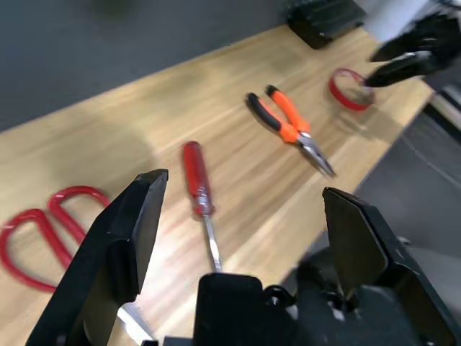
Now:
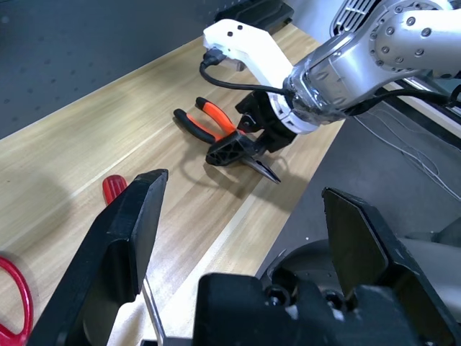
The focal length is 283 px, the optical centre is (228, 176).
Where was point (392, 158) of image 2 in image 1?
[433, 181]
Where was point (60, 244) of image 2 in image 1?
hidden
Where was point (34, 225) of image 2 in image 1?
[122, 172]
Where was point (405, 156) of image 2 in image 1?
[448, 180]
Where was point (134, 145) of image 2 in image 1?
[208, 118]
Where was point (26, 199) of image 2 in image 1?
[117, 148]
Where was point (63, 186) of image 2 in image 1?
[148, 143]
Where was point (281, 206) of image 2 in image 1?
hidden
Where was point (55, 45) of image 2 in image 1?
[165, 18]
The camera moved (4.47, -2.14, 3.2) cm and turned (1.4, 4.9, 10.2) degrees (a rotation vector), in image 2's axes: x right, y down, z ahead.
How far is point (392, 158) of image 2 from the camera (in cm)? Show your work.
Match in image 1: (433, 181)
Lens distortion: too large to triangulate
Depth by eye ≈ 141.7 cm
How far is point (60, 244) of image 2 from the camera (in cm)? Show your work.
Match in image 1: hidden, so can't triangulate
Depth by eye ≈ 26.5 cm
